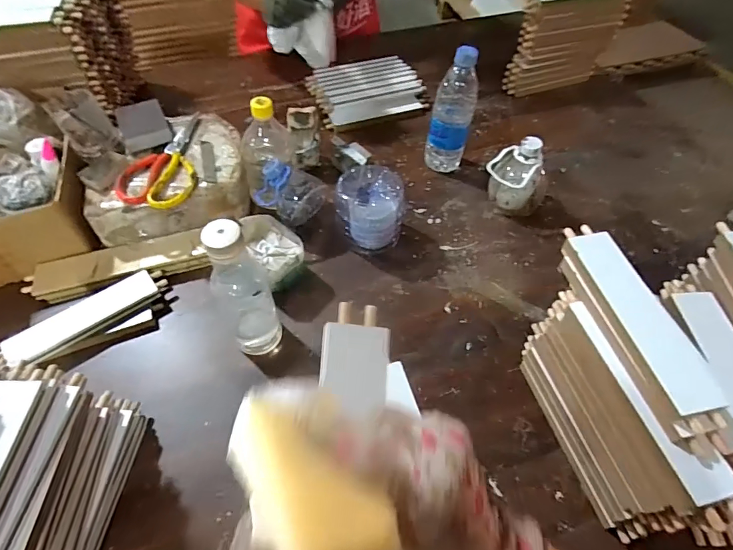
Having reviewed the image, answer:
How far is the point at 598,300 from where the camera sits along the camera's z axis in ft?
1.405

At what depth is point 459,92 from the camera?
0.680 m

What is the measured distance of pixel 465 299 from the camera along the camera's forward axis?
2.055ft

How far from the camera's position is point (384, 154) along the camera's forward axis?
0.833 metres

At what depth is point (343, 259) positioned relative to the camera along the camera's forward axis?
666 millimetres

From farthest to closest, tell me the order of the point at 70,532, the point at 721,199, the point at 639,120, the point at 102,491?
1. the point at 639,120
2. the point at 721,199
3. the point at 102,491
4. the point at 70,532

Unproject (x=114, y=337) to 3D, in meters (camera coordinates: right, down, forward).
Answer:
(-0.341, 0.085, 0.578)

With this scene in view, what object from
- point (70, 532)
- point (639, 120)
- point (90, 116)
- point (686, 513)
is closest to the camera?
point (686, 513)

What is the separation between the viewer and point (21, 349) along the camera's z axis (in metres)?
0.535

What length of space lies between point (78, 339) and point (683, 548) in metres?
0.734

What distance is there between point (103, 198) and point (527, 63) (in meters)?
0.824

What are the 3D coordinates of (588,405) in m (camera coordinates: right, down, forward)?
(0.230, 0.135, 0.450)

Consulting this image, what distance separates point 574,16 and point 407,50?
0.413 m

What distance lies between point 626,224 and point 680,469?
0.490 meters

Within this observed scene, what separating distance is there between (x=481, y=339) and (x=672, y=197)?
48.2 cm

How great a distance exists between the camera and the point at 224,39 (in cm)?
125.3

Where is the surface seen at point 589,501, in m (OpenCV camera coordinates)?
(0.242, 0.246, 0.474)

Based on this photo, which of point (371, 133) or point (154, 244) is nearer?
point (154, 244)

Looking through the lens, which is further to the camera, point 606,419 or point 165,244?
point 165,244

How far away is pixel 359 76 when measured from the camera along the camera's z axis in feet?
2.938

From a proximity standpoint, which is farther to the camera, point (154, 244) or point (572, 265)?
point (154, 244)

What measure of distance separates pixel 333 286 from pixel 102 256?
0.342 m

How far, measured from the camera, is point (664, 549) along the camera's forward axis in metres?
0.444
